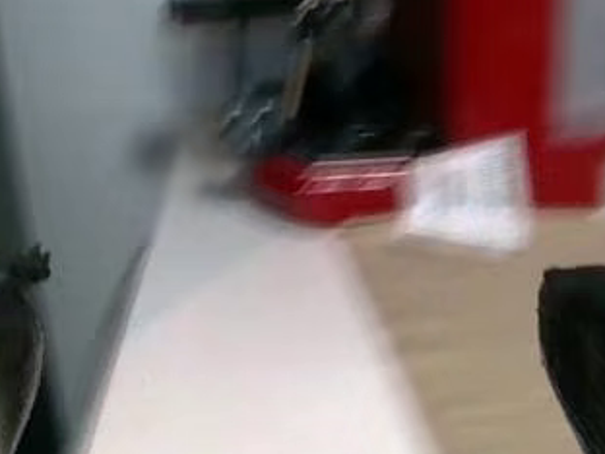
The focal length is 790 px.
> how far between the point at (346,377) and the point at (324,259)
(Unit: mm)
143
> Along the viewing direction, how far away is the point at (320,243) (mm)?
507
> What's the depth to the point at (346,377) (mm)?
347
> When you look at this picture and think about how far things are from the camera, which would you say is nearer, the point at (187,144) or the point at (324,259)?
point at (324,259)
